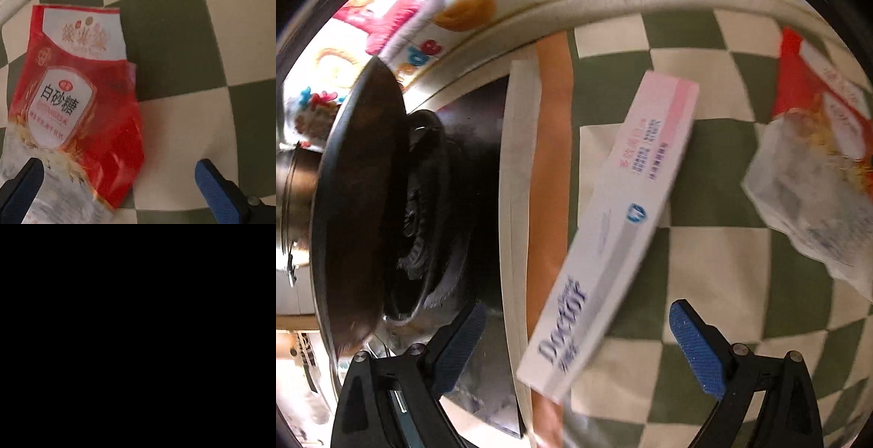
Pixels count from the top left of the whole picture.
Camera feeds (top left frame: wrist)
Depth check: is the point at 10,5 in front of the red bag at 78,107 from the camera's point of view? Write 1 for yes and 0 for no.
0
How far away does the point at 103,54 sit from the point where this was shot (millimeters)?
The camera is 137 mm from the point at 103,54.
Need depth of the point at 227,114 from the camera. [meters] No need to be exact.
That's 0.12 m.
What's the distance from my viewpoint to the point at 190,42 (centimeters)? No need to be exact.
Around 12 cm.
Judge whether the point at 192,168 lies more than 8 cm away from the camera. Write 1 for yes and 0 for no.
1
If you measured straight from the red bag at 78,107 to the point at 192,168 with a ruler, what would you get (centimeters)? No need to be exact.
9 cm
